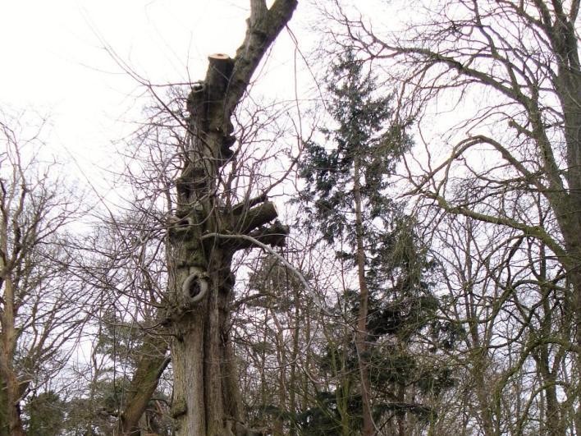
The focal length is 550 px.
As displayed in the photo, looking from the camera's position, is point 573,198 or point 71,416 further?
point 71,416

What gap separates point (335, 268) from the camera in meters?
9.38

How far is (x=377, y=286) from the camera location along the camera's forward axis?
43.6 ft

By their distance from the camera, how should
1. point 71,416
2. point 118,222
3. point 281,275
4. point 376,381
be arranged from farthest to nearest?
1. point 376,381
2. point 71,416
3. point 281,275
4. point 118,222

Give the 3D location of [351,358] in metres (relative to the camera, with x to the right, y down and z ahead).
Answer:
(1.38, 3.17, 12.52)

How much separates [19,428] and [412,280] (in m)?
8.82

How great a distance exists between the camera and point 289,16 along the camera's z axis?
5.78 meters

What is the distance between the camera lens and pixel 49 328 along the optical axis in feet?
17.5

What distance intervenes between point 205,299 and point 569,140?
12.6 ft

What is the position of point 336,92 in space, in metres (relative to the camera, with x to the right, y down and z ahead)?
(0.60, -1.65, 7.29)

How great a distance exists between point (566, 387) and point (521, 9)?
13.1 feet

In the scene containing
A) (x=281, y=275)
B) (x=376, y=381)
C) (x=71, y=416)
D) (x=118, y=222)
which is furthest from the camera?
(x=376, y=381)

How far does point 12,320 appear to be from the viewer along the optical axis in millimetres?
11695

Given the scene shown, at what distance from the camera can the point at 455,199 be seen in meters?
6.02

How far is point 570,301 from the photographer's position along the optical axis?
5.61 meters

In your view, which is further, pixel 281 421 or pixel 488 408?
pixel 281 421

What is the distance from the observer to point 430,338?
7.68m

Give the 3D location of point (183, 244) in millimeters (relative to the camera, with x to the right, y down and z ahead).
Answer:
(-1004, 246, 5191)

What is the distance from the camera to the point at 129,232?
16.4 ft

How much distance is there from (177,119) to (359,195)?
975cm

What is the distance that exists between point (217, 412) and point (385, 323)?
325 inches

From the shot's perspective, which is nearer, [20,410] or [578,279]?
[578,279]

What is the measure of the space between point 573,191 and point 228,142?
3.45m
